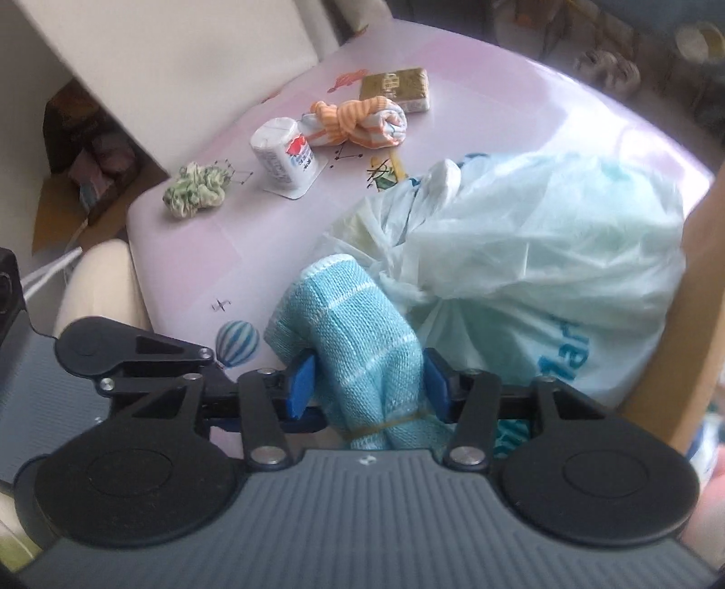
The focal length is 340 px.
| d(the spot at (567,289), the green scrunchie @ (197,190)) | 36.5 centimeters |
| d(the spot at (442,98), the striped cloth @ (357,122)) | 12.2 centimeters |
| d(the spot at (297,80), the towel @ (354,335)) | 43.7 centimeters |
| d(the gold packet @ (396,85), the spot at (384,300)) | 28.9 centimeters |
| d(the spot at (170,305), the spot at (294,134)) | 21.6 centimeters |
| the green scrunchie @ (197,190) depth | 33.6 centimeters |
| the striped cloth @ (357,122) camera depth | 29.3 centimeters |
